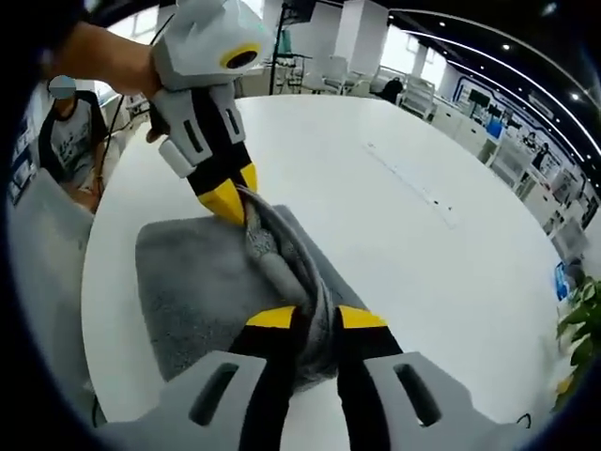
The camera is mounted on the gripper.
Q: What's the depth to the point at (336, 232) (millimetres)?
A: 239 millimetres
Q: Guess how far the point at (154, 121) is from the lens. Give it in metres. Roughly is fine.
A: 0.10 metres
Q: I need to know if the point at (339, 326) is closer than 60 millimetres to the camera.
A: no
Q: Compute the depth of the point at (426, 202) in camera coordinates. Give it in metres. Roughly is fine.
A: 0.31 metres
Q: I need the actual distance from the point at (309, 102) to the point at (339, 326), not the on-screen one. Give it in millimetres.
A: 719 millimetres
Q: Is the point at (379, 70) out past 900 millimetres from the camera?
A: yes
